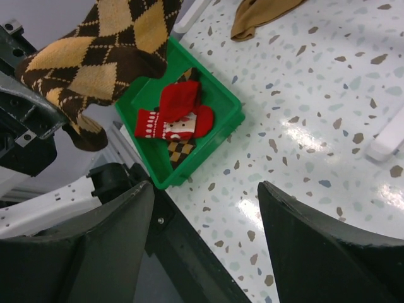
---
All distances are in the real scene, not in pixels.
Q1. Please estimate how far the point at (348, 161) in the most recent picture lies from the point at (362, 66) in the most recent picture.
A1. 6.6 inches

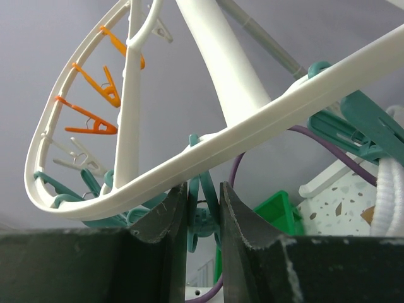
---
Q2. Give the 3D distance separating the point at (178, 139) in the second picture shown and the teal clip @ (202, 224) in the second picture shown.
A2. 17.8 inches

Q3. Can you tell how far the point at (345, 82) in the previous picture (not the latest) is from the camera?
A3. 16.8 inches

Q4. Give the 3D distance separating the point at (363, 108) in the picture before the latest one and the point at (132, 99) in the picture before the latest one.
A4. 23.6 inches

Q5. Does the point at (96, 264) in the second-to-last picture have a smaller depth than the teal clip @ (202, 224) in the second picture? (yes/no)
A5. Yes

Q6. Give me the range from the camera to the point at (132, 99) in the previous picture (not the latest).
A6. 29.4 inches

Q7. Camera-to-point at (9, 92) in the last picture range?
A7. 20.7 inches

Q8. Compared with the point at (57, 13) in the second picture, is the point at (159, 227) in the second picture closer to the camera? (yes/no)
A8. Yes

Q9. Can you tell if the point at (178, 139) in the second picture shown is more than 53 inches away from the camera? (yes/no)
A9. No

